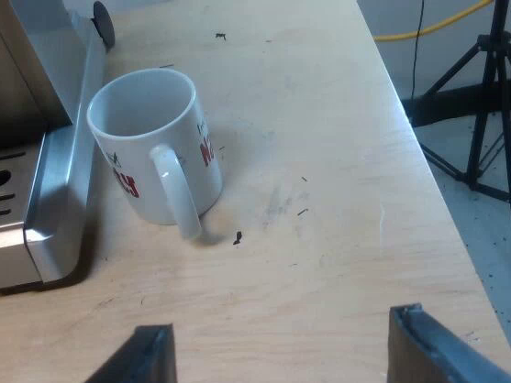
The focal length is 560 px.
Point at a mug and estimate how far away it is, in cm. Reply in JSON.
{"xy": [152, 147], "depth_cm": 39.6}
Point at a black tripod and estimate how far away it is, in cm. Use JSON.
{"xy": [498, 46], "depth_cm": 109.7}
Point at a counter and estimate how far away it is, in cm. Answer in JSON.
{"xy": [336, 257], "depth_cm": 41.8}
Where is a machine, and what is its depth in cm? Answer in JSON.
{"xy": [24, 220], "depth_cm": 40.4}
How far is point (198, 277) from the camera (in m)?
0.424
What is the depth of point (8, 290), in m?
0.441
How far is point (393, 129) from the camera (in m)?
0.500
